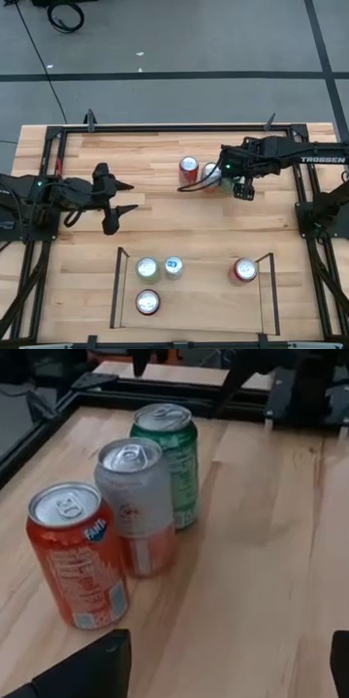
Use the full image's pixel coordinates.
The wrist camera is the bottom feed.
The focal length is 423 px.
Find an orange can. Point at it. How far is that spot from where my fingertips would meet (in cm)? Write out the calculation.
Where the fingertips would meet: pixel (236, 652), depth: about 11.0 cm
Orange can: pixel (78, 555), depth: about 30.7 cm
Forward = object depth - fingertip depth = 30.7 - 11.0 = 19.7 cm
Right of the fingertips: about -9.6 cm
Down from the fingertips: about -3.6 cm
Distance = sqrt(forward^2 + right^2 + down^2) = sqrt(19.7^2 + (-9.6)^2 + (-3.6)^2) = 22.2 cm
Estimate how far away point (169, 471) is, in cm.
40.1
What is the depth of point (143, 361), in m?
0.387
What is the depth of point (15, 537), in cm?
47.1
